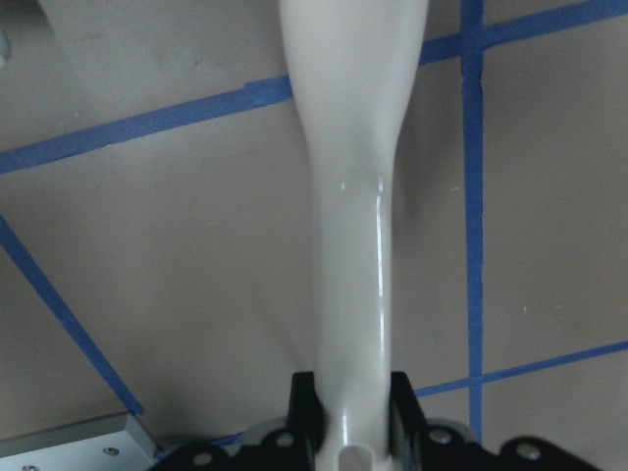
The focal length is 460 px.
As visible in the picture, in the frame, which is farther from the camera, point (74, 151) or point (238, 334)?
point (238, 334)

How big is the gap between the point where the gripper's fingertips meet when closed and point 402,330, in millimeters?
142

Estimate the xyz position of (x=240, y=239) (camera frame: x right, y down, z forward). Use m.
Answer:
(-0.039, 0.001, 0.241)

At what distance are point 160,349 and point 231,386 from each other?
5.6 centimetres

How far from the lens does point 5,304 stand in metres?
0.245

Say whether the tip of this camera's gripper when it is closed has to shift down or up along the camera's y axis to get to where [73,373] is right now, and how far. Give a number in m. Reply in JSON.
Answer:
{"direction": "down", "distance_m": 0.027}

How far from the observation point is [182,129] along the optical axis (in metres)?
0.203

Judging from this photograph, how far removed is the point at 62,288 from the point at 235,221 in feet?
0.337

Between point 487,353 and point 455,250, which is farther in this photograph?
point 487,353

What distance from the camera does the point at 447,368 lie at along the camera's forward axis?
0.323m

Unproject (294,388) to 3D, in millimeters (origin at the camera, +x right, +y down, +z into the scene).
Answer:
(-7, 48, 145)

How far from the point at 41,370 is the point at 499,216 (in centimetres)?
28.6

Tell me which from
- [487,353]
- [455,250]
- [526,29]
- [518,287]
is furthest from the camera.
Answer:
[487,353]

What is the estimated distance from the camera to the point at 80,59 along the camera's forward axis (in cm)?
18.1

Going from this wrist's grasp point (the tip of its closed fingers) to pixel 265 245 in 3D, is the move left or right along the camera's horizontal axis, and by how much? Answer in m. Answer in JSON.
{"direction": "left", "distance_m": 0.039}

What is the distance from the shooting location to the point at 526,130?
0.224m

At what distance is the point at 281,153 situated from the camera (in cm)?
21.6

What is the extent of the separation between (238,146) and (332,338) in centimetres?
11.7

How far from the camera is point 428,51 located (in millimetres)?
197

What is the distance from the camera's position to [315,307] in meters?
0.130

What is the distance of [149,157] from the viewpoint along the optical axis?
209mm

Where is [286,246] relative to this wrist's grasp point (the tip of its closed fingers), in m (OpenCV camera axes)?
(-0.028, -0.053, 0.087)

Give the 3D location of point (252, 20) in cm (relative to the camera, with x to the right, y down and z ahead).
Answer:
(-2.5, -8.6, 18.1)

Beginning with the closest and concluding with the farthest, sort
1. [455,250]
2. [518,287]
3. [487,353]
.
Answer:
[455,250], [518,287], [487,353]

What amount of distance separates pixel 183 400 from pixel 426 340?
16.9cm

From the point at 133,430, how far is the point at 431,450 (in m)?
0.265

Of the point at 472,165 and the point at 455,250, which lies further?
the point at 455,250
